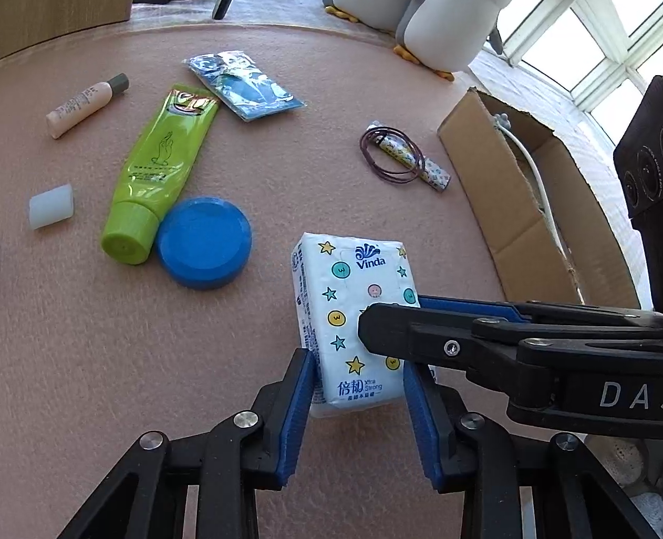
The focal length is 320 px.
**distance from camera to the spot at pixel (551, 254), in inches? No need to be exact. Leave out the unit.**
7

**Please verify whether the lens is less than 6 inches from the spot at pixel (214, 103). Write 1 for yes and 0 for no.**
0

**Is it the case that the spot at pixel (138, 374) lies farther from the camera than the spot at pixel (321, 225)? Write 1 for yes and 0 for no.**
0

